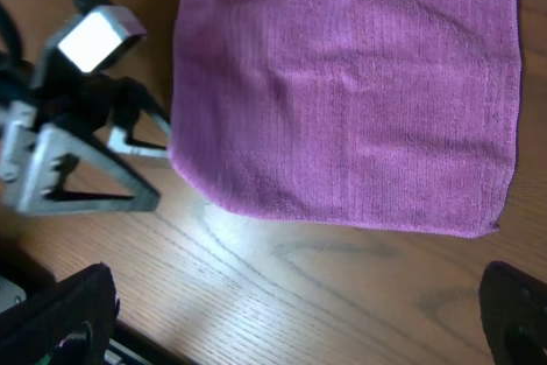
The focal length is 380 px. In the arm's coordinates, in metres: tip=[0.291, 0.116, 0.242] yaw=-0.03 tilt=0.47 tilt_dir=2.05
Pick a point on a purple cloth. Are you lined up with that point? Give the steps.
Purple cloth: at (348, 51)
Going straight down, the gripper lands at: (361, 186)
Offset right in the picture: about -0.013 m
Offset up in the picture: about 0.121 m
Picture right, in the arm's axes = (cos(yaw), sin(yaw)) = (cos(-0.03), sin(-0.03)) = (1.000, -0.030)
Picture up, in the arm's axes = (-sin(yaw), cos(yaw)) = (0.030, 1.000)
Move = offset right * picture right + offset up * picture up = -0.013 * (1.000, -0.030) + 0.121 * (0.030, 1.000) = (-0.009, 0.121) m
Goal = tip + move = (0.291, 0.116) + (-0.009, 0.121) = (0.282, 0.237) m
Length of the move = sqrt((-0.009)^2 + 0.121^2) = 0.121 m
Lined up (within 0.02 m)? 0.121 >= 0.02, so no
